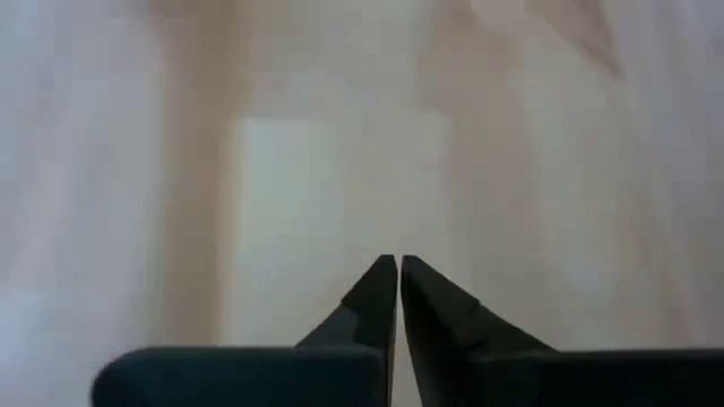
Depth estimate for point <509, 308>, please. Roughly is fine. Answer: Close to 0.15 m.
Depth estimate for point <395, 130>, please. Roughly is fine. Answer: Close to 0.17 m.
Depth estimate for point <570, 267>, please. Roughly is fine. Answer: Close to 0.15 m.
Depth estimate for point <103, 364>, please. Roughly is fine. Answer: Close to 0.13 m.
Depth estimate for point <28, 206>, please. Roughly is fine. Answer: Close to 0.15 m.
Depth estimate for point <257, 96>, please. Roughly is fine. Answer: Close to 0.17 m.
